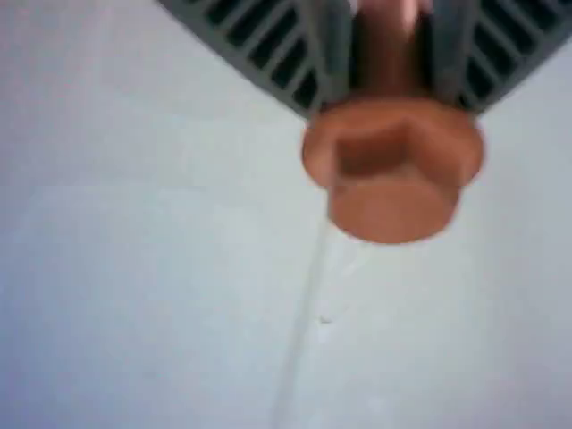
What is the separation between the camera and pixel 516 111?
17.7cm

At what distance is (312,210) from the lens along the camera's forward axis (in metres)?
0.192

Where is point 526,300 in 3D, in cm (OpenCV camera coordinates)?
(12.4, 4.4, 20.9)

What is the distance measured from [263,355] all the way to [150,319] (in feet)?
0.205

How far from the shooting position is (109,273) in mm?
202

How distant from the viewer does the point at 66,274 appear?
0.662 feet

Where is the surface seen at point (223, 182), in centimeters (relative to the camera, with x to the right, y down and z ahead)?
(-2.9, -1.5, 18.7)

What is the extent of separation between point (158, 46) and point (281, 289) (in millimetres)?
125

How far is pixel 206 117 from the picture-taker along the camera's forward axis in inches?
6.98

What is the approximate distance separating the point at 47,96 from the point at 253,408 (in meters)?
0.190

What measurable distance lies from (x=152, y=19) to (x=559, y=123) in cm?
18.0

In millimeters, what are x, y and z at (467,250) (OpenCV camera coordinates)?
(90, 18, 199)

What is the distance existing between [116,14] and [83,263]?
11.5 centimetres

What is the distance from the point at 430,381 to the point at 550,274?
84 mm

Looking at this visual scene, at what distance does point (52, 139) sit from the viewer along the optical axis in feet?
0.592

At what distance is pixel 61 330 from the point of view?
0.212 metres

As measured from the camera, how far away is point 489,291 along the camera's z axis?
0.207 meters

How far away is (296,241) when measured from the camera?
0.647 ft
